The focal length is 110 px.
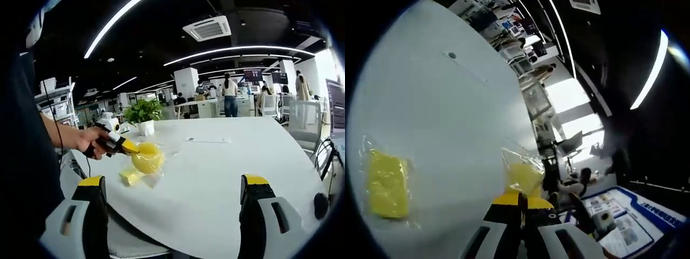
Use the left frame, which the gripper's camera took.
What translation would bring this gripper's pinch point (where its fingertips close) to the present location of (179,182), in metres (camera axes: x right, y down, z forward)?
(0.010, 0.138, 0.245)

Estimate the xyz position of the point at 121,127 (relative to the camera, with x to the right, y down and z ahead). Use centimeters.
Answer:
(-78.7, -0.2, 163.1)

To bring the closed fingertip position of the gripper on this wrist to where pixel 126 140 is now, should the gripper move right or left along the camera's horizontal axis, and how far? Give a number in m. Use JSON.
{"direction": "left", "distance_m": 0.136}

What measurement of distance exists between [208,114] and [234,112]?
2.841 ft

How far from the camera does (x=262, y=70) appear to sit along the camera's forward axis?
3720 mm

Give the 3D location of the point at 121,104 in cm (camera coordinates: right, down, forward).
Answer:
(-257.6, -117.5, 525.3)

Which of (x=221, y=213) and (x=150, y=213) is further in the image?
(x=150, y=213)

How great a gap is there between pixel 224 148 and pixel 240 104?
269.6cm

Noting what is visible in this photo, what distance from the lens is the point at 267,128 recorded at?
0.64 m

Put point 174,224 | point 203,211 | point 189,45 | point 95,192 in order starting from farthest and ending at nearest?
1. point 189,45
2. point 203,211
3. point 174,224
4. point 95,192

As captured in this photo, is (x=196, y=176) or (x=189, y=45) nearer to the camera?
(x=196, y=176)

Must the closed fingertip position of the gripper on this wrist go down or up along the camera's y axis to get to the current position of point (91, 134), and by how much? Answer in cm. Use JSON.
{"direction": "up", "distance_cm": 3.5}

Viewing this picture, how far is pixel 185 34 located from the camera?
7.538 ft

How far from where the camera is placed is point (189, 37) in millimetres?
2475

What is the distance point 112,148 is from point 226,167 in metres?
0.41

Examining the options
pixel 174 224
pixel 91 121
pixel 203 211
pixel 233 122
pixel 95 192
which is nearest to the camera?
pixel 95 192

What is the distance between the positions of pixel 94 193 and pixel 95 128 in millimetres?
285

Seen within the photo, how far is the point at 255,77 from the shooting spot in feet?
7.43

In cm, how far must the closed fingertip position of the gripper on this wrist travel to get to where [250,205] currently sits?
8.7

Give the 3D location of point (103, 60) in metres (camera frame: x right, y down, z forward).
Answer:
(-2.239, -2.161, 2.652)

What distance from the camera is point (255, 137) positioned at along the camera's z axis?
56.6cm

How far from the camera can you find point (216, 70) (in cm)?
517.5

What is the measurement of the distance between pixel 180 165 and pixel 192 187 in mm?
151

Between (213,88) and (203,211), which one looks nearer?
(203,211)

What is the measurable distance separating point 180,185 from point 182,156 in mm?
214

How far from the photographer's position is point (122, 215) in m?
0.23

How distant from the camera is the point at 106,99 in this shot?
5.41m
